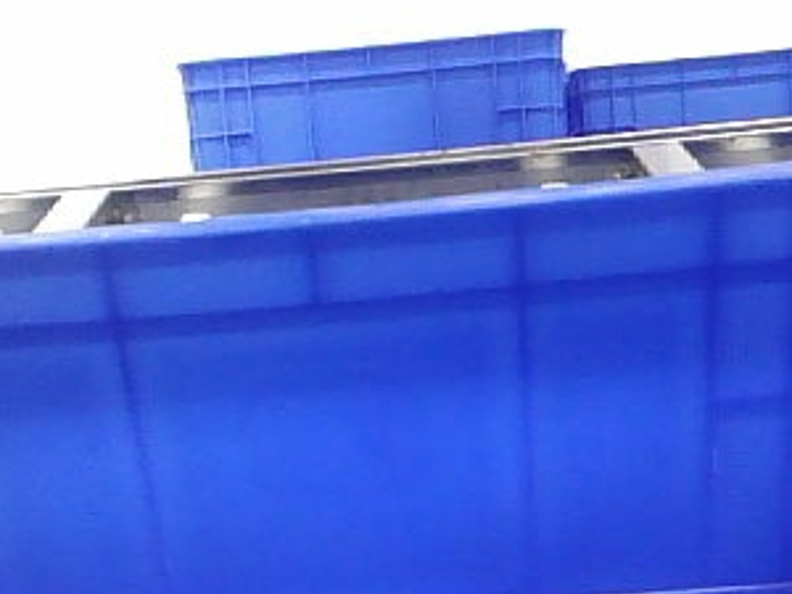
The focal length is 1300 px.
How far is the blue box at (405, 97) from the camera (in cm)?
146.6
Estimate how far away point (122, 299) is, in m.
0.443
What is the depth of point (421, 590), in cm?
49.3
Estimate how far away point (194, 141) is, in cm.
148.6
